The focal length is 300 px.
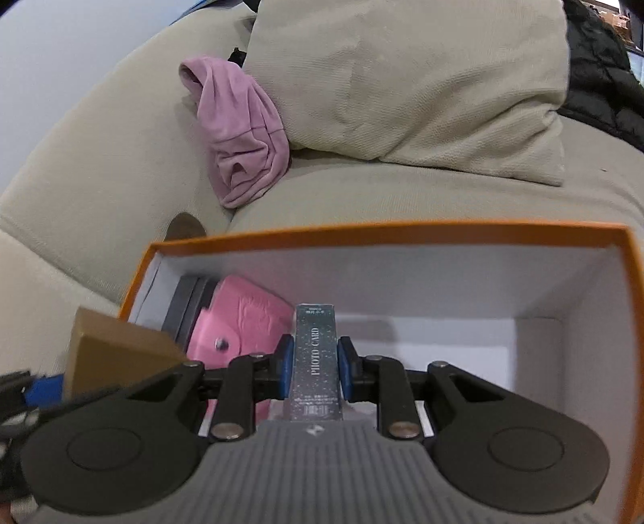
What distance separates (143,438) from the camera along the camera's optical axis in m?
0.048

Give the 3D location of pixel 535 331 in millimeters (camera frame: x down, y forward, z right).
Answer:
(38, 166, 149)

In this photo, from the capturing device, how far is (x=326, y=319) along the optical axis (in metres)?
0.137

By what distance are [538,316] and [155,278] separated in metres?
0.274

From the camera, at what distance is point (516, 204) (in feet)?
0.733

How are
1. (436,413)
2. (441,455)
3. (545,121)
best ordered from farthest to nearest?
1. (545,121)
2. (436,413)
3. (441,455)

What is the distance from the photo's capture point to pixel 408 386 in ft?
0.255

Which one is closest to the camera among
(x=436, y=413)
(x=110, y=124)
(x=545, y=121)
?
(x=436, y=413)

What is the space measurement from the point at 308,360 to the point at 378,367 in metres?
0.037

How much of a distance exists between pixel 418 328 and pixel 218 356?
139 mm

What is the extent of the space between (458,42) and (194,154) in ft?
1.149

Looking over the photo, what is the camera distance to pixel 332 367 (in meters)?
0.117

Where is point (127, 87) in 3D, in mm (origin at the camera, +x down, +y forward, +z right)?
(-269, 306, -272)

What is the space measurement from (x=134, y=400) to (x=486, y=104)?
296 mm

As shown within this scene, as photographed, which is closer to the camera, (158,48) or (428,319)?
(428,319)

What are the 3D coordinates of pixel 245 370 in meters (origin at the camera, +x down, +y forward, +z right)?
(0.028, 0.086, -0.022)

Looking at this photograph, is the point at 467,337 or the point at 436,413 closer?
the point at 436,413

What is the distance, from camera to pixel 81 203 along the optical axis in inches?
10.89

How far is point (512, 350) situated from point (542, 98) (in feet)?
0.717

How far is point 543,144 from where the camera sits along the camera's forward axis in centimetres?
19.2

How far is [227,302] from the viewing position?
0.643ft

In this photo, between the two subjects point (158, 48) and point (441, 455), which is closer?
point (441, 455)

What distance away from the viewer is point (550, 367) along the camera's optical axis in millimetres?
151
